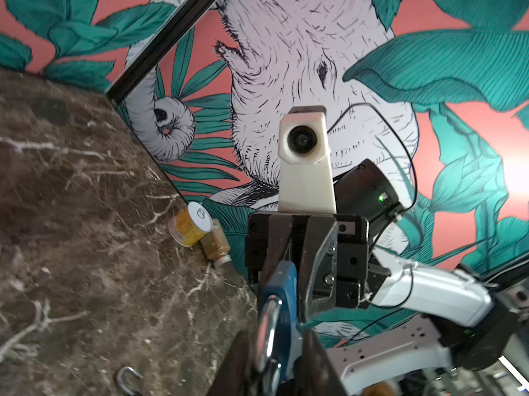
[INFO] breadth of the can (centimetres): 9.1
